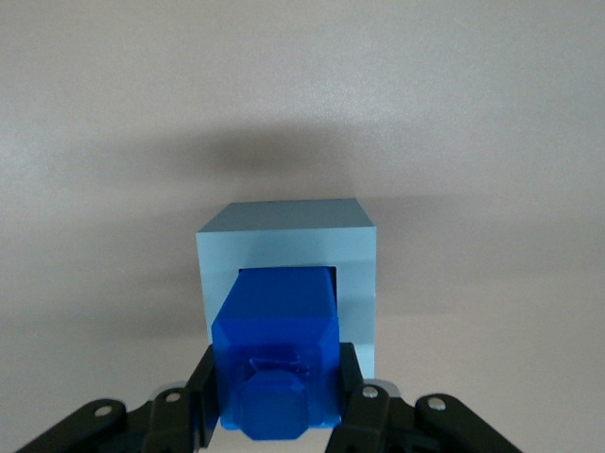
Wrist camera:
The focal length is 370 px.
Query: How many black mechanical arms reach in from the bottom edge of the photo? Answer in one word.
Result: Two
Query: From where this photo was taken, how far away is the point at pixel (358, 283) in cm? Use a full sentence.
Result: The z-distance from the camera to the point at pixel (358, 283) is 19.3 cm.
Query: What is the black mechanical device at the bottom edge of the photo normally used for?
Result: It is used for gripping and holding objects.
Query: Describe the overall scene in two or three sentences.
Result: A bright blue, faceted piece sits between two black gripper fingers at the bottom of the view. Behind it is a pale blue, box-like block with a dark opening partly visible around the bright blue piece. The background is a plain, pale grey surface with soft shadows.
